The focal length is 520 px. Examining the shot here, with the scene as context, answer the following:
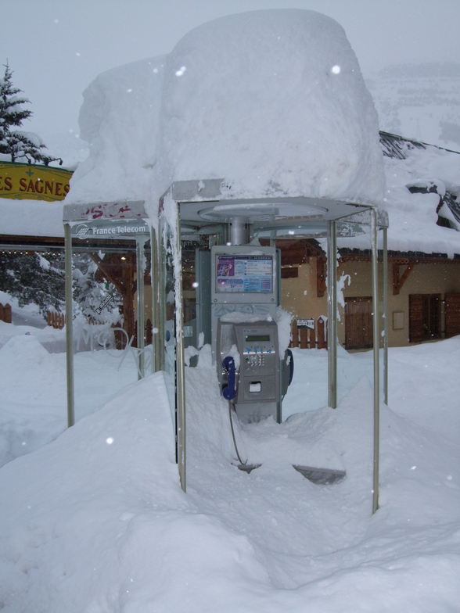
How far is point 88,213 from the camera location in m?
4.88

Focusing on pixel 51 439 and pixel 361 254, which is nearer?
pixel 51 439

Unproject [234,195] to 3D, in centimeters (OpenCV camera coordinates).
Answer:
(3, -73, 337)

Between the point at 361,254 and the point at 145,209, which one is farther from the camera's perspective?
the point at 361,254

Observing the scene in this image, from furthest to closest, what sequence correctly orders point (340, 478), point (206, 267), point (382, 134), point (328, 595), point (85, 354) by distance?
point (382, 134) → point (85, 354) → point (206, 267) → point (340, 478) → point (328, 595)

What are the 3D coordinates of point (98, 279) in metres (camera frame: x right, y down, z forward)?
(-3.05, -0.63, 12.03)

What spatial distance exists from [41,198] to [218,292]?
5.72 meters

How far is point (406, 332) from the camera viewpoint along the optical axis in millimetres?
12750

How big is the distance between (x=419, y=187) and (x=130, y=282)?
326 inches

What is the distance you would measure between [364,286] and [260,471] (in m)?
7.93

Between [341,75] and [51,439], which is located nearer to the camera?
[341,75]

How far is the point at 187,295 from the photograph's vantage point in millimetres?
5348

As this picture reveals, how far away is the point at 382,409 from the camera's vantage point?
5.11 metres

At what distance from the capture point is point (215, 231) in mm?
5566

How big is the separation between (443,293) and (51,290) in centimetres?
1642

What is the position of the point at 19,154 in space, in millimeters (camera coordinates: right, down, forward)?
(-7585, -5495, 18641)

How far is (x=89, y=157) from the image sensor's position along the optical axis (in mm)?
5457

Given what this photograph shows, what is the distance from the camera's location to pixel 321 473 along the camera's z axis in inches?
178

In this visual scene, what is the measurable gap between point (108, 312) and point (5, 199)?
10327 mm

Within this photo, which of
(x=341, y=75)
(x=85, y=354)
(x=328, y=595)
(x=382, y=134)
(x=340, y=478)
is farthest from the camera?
(x=382, y=134)

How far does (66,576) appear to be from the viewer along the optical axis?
294cm

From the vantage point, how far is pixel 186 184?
3.42 m

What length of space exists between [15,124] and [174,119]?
730 inches
